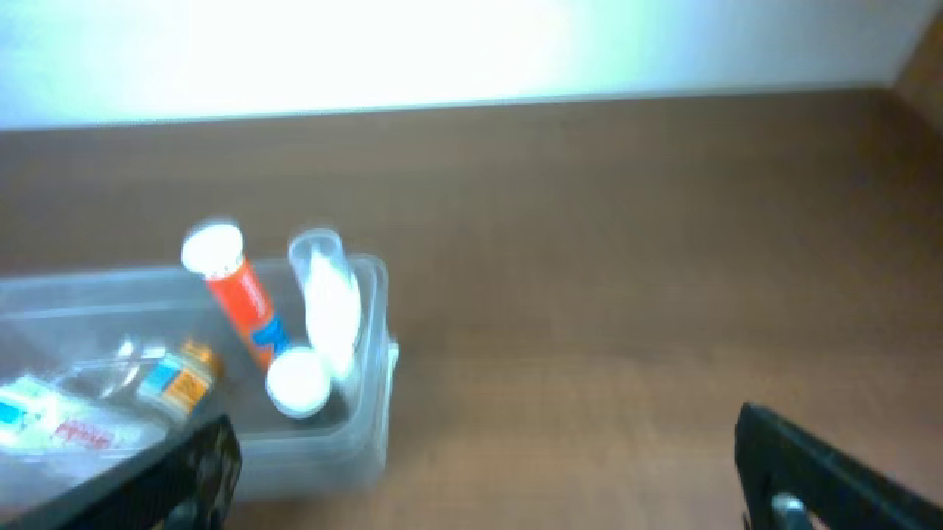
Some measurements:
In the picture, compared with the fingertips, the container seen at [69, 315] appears higher.
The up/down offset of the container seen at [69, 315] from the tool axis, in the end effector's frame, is 4 in down.
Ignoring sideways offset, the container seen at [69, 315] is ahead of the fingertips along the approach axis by 9 in.
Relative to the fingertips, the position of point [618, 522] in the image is lower.
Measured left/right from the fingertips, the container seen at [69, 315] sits 12 in left.
